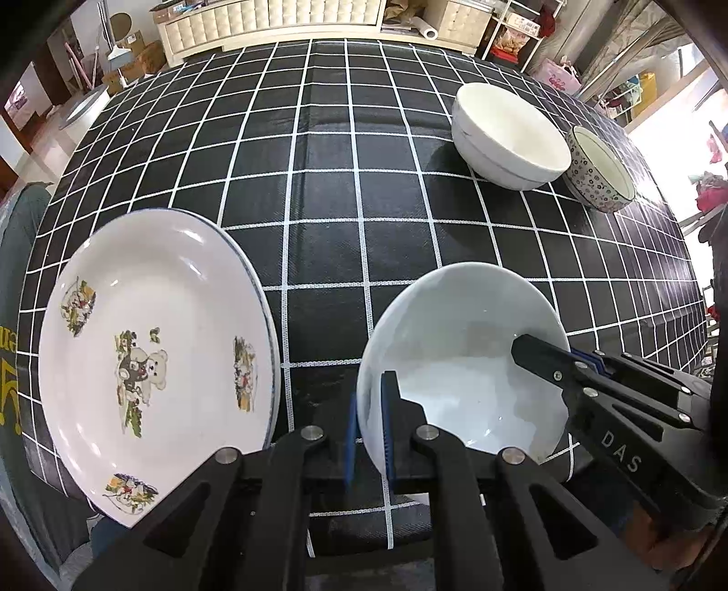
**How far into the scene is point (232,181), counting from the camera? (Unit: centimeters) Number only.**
18.1

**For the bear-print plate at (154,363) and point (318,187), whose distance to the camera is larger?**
point (318,187)

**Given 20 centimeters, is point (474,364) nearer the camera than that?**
Yes

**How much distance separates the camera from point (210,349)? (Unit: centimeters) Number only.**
12.7

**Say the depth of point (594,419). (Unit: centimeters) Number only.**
6.7

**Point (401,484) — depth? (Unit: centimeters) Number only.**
6.4

